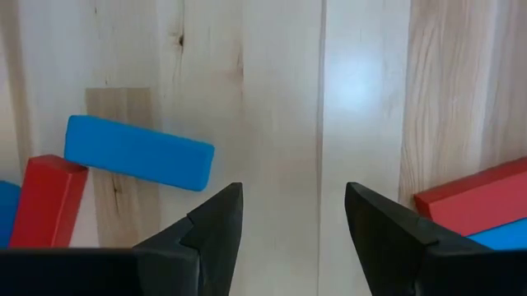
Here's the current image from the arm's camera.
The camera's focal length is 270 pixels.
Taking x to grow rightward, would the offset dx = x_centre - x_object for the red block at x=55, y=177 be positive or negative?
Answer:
positive
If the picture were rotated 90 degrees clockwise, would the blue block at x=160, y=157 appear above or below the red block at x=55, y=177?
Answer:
below
